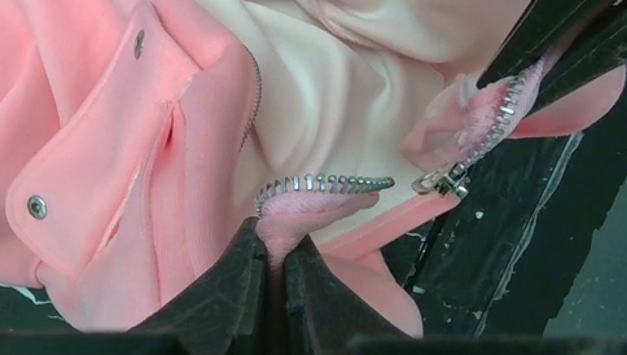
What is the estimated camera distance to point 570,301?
0.468 meters

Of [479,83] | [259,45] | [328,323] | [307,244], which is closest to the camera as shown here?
[328,323]

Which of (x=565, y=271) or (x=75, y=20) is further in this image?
(x=565, y=271)

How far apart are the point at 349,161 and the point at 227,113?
20.2 centimetres

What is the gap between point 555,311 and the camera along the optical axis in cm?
46.8

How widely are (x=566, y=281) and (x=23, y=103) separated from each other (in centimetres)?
42.5

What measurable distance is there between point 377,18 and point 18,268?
307 millimetres

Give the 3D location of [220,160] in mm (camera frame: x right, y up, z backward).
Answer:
(-35, 7, -210)

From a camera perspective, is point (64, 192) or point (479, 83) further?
point (64, 192)

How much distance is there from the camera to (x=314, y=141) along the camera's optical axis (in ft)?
1.299

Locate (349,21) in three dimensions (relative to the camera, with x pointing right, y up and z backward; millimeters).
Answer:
(24, 105, -377)

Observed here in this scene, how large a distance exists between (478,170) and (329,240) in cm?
13.1

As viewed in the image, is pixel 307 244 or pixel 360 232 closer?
pixel 307 244

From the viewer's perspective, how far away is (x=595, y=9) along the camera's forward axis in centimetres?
13.0

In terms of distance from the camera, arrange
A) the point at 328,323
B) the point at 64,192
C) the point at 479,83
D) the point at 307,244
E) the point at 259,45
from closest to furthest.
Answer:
the point at 328,323 → the point at 307,244 → the point at 479,83 → the point at 64,192 → the point at 259,45

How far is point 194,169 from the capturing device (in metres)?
0.201

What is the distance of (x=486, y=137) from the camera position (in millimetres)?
150

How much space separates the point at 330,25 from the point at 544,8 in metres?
0.261

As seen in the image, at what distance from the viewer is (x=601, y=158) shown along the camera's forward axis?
0.448 m

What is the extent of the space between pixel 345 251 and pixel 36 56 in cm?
25.2

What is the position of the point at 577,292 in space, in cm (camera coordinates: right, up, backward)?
(21.3, -9.3, -46.7)

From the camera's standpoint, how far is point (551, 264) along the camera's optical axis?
1.510 feet

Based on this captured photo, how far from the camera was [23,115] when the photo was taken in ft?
1.106
